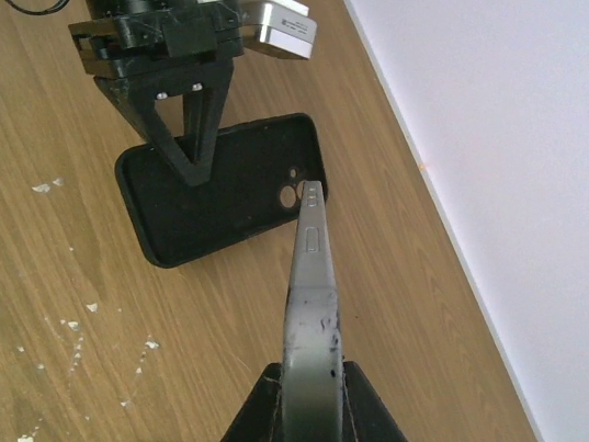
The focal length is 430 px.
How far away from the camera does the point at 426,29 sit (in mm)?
480

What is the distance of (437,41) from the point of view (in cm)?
47.4

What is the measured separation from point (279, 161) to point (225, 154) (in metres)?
0.05

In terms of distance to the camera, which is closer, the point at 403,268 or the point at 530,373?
the point at 403,268

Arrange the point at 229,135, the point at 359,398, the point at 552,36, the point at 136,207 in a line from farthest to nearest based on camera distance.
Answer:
1. the point at 552,36
2. the point at 229,135
3. the point at 136,207
4. the point at 359,398

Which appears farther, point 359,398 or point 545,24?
point 545,24

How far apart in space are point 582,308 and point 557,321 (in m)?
0.03

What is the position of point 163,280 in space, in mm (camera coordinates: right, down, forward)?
(-93, 43, 309)

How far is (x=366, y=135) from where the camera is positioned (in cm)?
47.4

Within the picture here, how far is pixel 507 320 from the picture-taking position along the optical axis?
1.661 feet

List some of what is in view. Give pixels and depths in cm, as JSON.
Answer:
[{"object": "dark phone", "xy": [248, 177], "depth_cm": 31.5}, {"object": "black phone case", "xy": [226, 199], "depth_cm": 30.5}]

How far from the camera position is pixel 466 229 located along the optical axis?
1.682 ft

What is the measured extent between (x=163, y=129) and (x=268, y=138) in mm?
95

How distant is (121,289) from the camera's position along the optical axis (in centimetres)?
29.2

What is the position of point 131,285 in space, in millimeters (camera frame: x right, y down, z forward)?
(-112, 44, 296)

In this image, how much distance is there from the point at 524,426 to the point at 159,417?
16.85 inches

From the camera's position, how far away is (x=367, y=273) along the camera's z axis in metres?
0.42

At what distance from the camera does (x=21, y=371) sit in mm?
249
